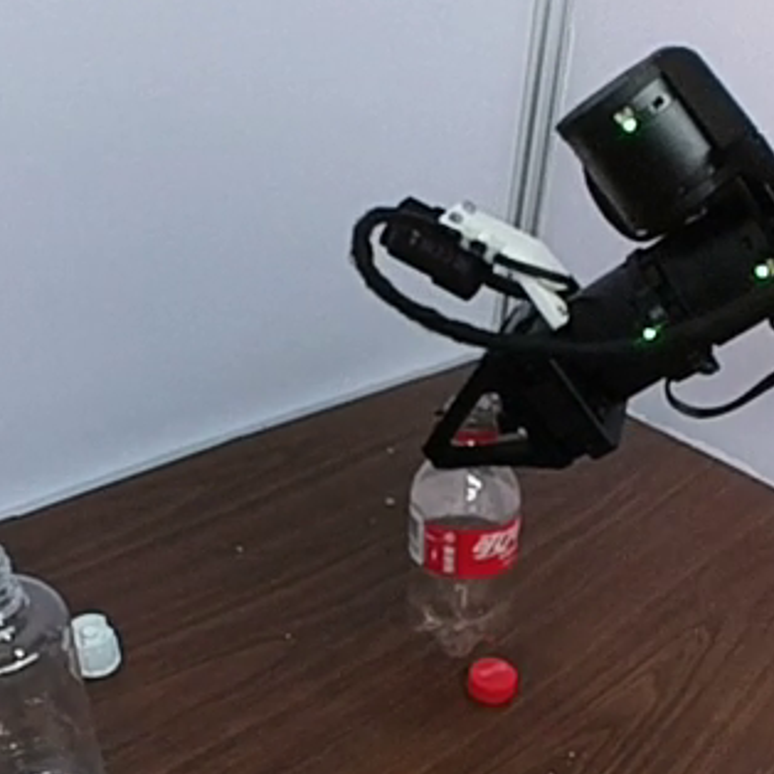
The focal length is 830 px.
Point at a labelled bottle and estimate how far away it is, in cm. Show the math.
Position in the image: (467, 545)
Endpoints: (411, 556), (514, 562)
Span in pixels = √((514 − 411)² + (562 − 556)²) = 103 px
Actual span ≈ 5.7 cm
Depth = focal length × actual span ÷ span in pixels = 830 × 5.7 ÷ 103 = 45.9 cm
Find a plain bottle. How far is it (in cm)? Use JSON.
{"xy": [16, 706], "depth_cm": 30.6}
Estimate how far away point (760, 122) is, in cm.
70.4
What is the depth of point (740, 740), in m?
0.478
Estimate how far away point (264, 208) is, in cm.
69.4
